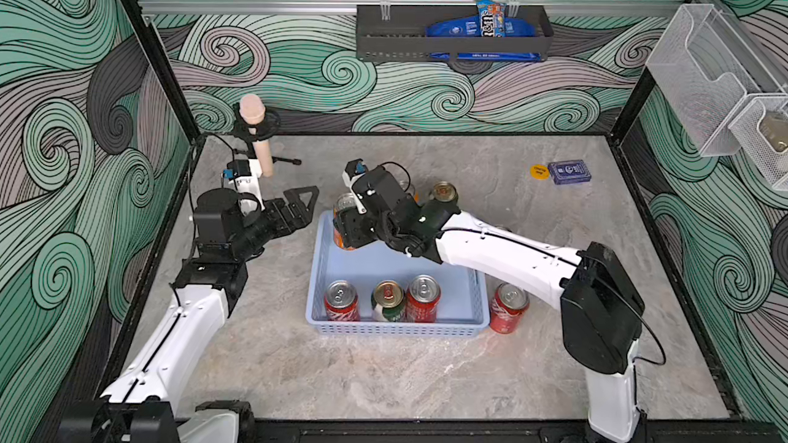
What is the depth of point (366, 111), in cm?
122.1
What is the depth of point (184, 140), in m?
1.25
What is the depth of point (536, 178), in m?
1.15
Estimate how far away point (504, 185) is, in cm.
112.7
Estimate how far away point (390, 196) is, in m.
0.66
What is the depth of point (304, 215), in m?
0.73
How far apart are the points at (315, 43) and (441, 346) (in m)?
0.73
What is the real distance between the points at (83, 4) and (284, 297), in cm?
68.2
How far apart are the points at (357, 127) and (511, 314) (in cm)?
66.9
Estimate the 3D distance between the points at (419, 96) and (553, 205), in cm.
44.0
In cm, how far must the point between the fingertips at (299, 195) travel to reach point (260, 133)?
18.7
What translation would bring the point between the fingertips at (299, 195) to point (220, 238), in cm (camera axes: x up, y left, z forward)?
-4.9, 7.2, -20.3
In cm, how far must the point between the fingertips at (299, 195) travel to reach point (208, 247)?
22.3
